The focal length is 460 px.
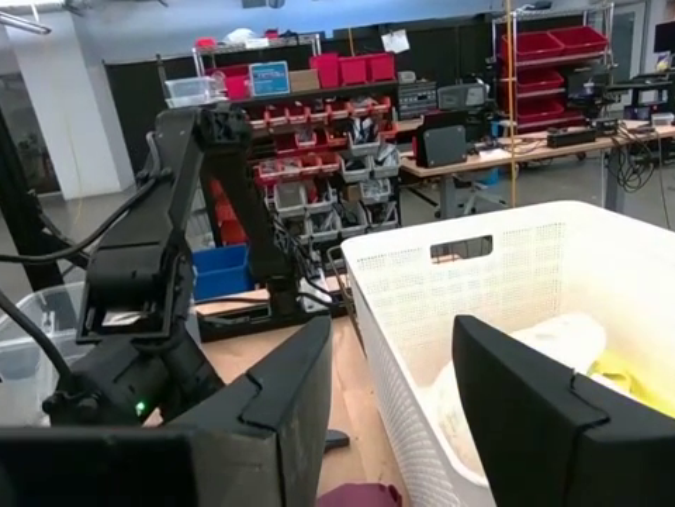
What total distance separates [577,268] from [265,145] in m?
2.198

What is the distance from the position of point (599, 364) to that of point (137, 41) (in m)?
5.688

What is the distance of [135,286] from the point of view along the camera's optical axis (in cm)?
34.9

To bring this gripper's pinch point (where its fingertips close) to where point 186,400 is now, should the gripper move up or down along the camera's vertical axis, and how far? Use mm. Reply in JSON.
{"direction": "down", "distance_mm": 102}

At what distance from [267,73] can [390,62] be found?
66.3 centimetres

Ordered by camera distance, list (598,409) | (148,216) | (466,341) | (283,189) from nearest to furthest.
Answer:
1. (598,409)
2. (466,341)
3. (148,216)
4. (283,189)

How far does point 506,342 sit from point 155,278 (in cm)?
31.3

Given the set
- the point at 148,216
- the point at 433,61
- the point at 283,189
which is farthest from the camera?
the point at 433,61

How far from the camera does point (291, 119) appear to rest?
2.449 metres

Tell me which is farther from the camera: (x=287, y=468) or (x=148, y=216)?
(x=148, y=216)

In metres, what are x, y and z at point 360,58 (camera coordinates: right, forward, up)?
(0.125, 2.425, 1.041)

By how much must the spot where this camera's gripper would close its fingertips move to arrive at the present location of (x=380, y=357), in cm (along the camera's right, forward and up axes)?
(2.5, 29.3, -7.2)

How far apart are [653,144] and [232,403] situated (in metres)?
3.668

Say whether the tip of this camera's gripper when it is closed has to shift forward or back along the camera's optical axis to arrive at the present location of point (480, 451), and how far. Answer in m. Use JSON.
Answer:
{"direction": "back", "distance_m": 0.020}

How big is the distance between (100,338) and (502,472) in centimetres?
34.6

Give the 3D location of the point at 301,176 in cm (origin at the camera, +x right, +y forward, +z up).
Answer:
(-19.7, 251.5, 42.2)

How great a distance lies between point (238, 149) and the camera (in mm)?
557

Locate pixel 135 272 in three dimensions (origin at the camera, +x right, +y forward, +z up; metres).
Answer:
(-0.155, 0.352, -0.015)

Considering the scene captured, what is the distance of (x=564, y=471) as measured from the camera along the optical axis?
0.060 m

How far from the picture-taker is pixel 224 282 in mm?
2582

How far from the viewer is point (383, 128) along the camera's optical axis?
2.487 metres

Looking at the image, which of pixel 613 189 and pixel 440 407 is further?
pixel 613 189

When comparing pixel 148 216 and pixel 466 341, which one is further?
pixel 148 216

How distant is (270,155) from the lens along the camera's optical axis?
8.368ft

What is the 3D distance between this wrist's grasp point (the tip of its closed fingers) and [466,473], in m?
0.138

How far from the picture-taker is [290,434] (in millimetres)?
63

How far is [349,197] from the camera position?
8.492 ft
